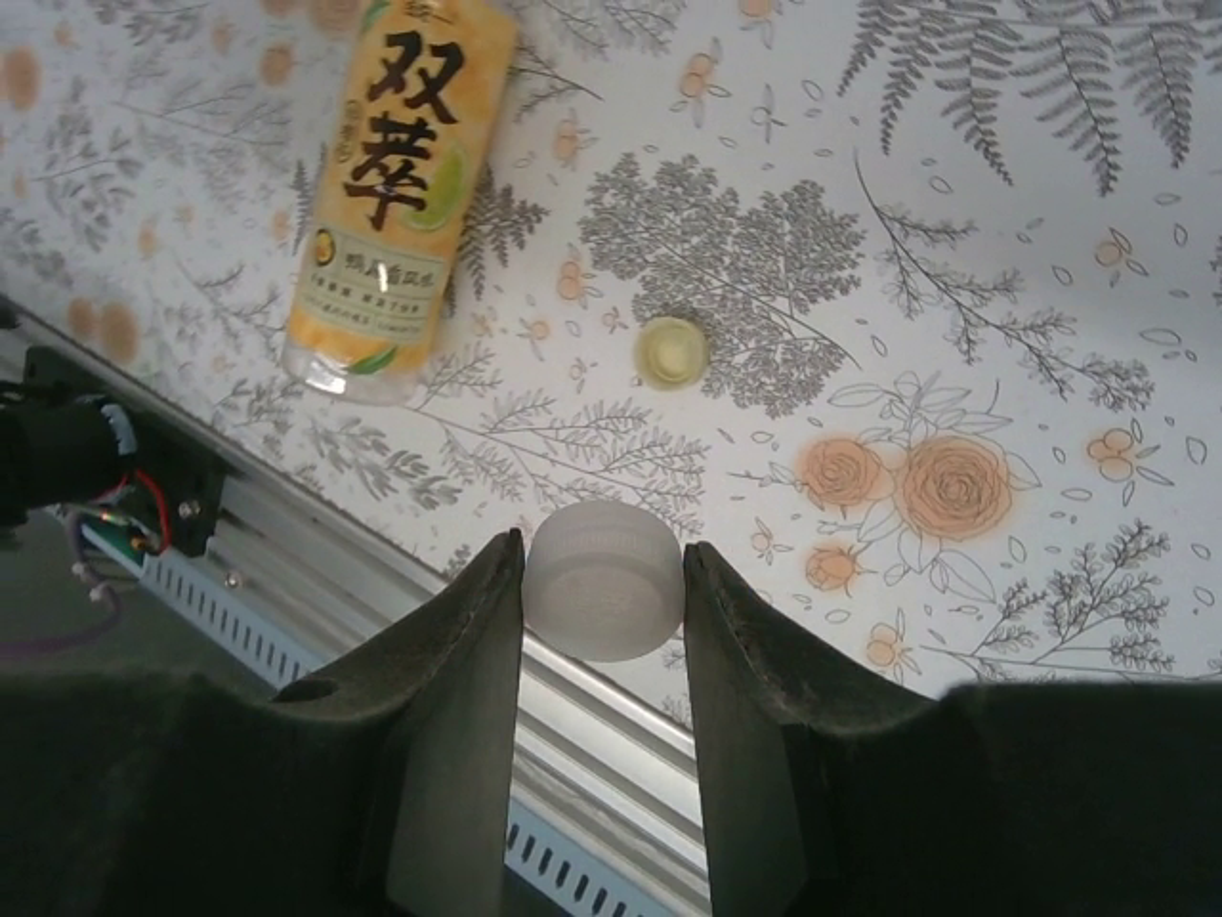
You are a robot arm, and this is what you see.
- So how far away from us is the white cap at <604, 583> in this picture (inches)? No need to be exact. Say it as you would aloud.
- five inches
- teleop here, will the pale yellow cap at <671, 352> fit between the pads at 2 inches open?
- yes
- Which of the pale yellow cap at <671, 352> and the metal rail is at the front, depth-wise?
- the pale yellow cap
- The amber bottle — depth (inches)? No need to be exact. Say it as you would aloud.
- twelve inches
